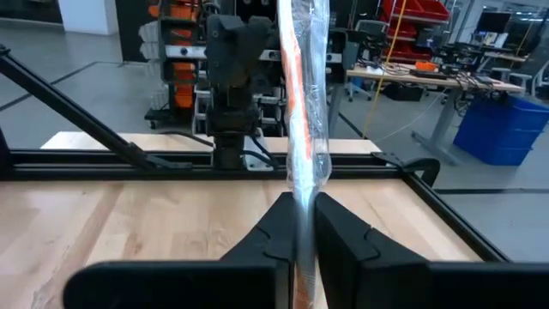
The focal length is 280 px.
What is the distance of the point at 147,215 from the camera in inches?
16.02

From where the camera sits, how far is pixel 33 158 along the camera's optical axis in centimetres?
46.6

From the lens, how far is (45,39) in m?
4.619

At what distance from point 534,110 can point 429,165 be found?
2721 mm

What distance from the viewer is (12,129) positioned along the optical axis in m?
2.188

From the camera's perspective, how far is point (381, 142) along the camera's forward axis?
287.9 cm

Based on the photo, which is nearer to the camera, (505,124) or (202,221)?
(202,221)

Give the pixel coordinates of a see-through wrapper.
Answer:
[305,102]

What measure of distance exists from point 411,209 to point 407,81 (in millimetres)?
1914

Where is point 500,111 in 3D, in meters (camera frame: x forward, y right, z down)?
(2.553, 2.082, -0.417)

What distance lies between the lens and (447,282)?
0.035 metres

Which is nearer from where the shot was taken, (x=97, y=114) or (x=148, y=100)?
(x=97, y=114)

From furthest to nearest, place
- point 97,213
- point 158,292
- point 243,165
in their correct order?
1. point 243,165
2. point 97,213
3. point 158,292

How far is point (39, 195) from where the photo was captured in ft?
1.371

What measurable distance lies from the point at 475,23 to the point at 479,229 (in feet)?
14.472

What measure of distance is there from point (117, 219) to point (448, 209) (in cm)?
53.5

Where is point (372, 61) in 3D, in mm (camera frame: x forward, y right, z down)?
(2389, 835, -817)

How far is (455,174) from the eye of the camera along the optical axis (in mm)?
2473
